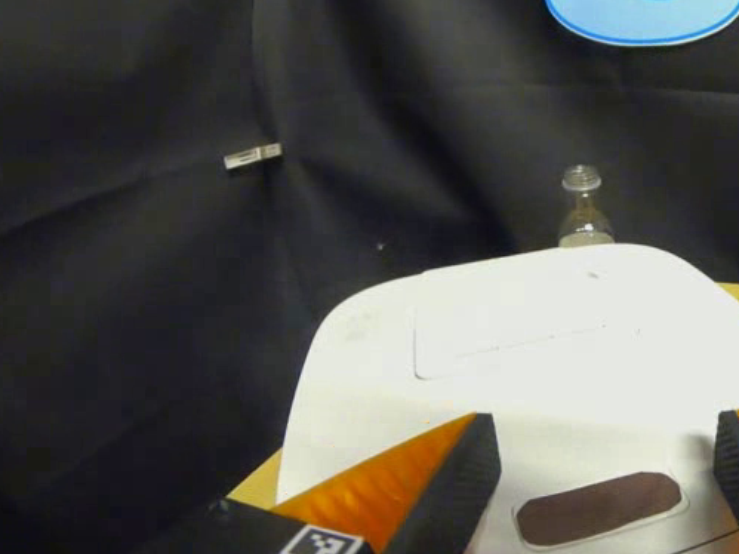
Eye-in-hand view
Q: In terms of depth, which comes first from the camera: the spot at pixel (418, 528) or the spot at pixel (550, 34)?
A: spot at pixel (418, 528)
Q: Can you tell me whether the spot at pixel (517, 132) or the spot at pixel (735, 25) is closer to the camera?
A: spot at pixel (735, 25)
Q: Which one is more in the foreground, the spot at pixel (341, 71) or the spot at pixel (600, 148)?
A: spot at pixel (600, 148)
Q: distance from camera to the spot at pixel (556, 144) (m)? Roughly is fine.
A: 0.57
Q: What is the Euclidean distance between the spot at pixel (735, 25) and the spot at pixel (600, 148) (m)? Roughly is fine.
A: 0.26
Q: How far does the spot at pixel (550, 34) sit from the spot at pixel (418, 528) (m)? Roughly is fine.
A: 0.61
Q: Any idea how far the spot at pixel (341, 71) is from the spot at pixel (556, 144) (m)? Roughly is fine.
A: 0.39
